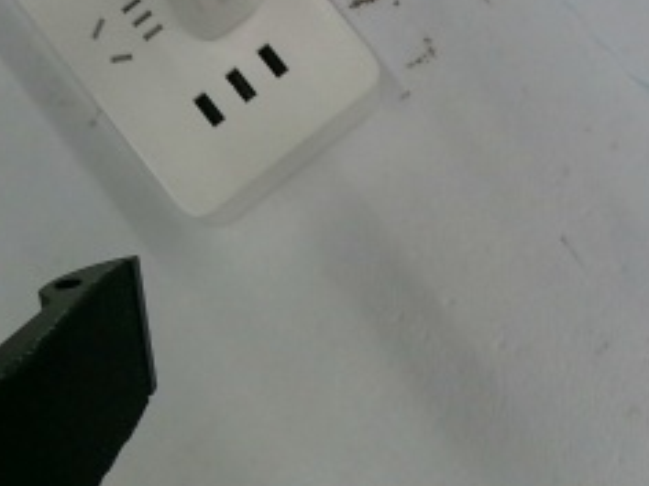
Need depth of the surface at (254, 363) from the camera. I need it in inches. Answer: 9.2
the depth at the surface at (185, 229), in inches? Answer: 9.4
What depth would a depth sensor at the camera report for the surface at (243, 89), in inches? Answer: 8.3
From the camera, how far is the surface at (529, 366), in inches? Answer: 8.9
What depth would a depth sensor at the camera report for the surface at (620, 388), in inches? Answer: 8.8
